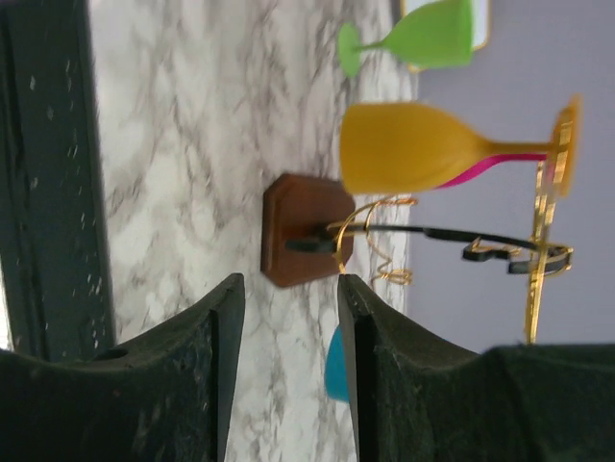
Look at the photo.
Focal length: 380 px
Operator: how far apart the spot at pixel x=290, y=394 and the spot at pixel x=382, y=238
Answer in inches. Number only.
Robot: 14.1
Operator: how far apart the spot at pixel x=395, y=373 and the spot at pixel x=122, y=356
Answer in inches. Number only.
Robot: 2.0
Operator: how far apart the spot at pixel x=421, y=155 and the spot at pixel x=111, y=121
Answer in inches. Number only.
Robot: 9.0
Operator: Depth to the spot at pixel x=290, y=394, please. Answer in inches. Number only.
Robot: 20.0
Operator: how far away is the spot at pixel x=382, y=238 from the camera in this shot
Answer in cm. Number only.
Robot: 74.6
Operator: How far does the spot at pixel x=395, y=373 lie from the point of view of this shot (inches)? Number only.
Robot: 2.5
